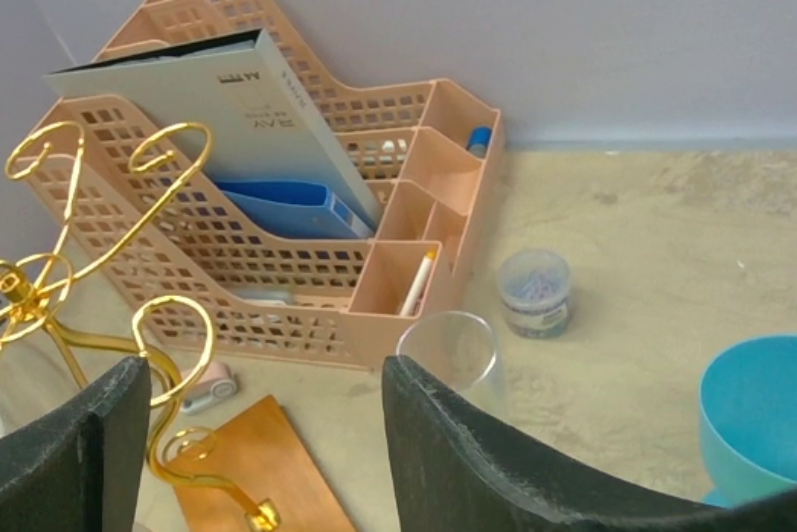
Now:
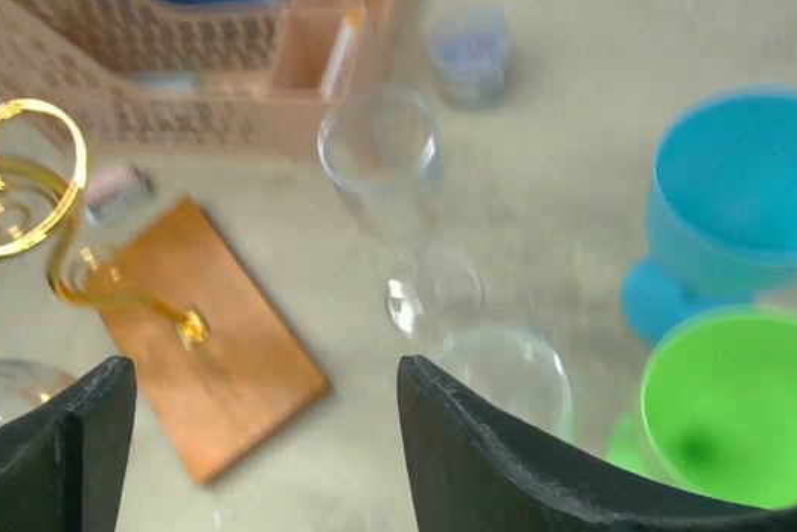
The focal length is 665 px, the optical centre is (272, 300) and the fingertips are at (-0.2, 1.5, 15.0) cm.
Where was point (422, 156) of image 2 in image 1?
[486, 370]
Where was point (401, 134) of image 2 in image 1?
[470, 352]
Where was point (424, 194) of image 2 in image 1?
[489, 402]
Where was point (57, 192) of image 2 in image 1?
[170, 376]
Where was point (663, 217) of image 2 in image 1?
[711, 440]
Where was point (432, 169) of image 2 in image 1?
[495, 380]
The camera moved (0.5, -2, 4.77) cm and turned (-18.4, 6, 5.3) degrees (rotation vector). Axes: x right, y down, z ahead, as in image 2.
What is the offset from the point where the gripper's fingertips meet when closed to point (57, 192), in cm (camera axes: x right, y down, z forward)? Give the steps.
Match in image 1: (170, 376)
Lens distortion: small
Corrected for the turn = (170, 376) rotated by (18.4, -6, -5.3) degrees = (93, 172)
Shift in x = 93 - 57 = 36 px
Pixels from centre = 93 - 272 = -179 px
Depth = (focal length · move right - pixels from centre · move ahead) / shift = (665 · 0.5 - (-179) · 4.77) / 36 = (332.5 - (-853.83)) / 36 = 1186.33 / 36 = 33.0 cm
Right of the camera = (x - centre x) · depth / focal length = (57 - 272) · 33.0 / 665 = -10.7 cm
Down from the camera = (y - centre y) · depth / focal length = (192 - 300) · 33.0 / 665 = -5.4 cm
From the fingertips = (right, down, depth) - fingertips = (-10.7, -5.4, 33.0) - (-0.2, 1.5, 15.0) = (-10.5, -6.9, 18.0) cm
Would closing now pinch that exact spot? no
